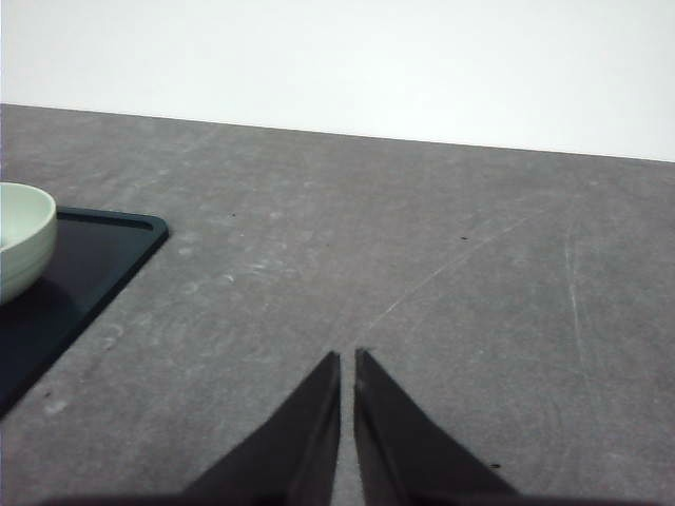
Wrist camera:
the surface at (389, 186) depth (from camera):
56 cm.
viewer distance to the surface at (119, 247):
40 cm.
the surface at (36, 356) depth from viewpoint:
29 cm.
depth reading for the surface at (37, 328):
31 cm.
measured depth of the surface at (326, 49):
66 cm.
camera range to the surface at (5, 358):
29 cm.
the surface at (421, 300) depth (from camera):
37 cm.
